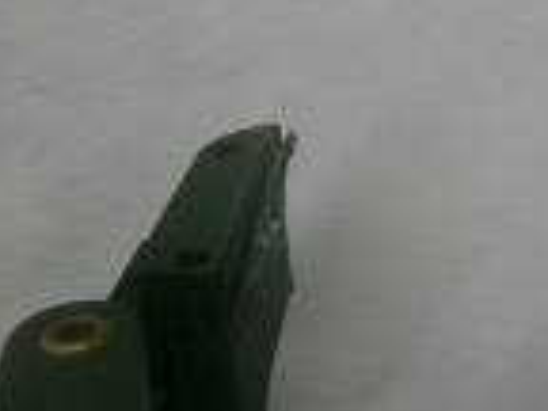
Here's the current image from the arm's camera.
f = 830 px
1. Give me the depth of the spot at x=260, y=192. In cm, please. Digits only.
9.0
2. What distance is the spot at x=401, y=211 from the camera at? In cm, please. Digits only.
15.9
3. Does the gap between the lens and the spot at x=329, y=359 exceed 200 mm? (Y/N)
N
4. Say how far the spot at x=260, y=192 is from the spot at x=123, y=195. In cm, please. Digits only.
6.6
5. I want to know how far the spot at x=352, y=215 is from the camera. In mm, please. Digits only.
157
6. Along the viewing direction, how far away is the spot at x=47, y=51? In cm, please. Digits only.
16.4
